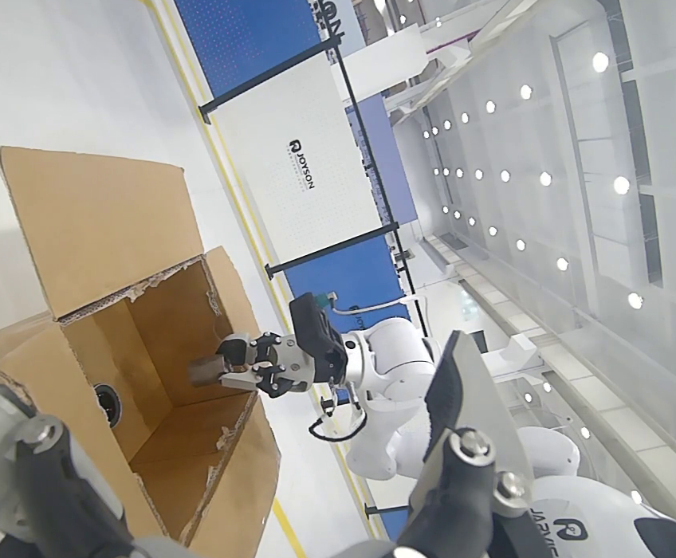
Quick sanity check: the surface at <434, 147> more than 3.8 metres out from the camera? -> yes
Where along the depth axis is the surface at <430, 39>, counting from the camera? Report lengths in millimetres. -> Maybe 6420 millimetres.
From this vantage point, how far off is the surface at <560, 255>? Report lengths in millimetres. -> The depth is 7028 millimetres.
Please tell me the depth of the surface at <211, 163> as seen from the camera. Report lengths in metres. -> Depth: 2.769 metres.
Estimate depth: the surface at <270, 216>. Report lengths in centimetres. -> 305.8 centimetres from the camera.
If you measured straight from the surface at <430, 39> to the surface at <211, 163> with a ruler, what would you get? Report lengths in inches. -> 202.5 inches
